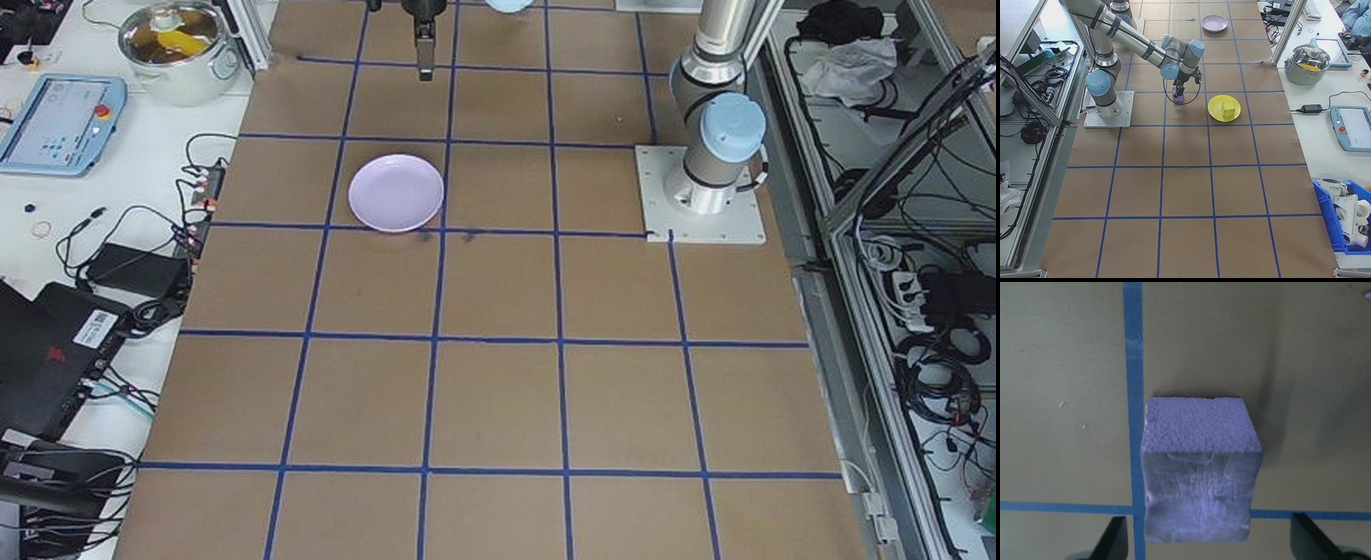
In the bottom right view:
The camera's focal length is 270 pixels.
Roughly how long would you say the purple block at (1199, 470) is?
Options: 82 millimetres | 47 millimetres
82 millimetres
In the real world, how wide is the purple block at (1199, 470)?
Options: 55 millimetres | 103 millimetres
55 millimetres
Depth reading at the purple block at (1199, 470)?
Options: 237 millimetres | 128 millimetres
128 millimetres
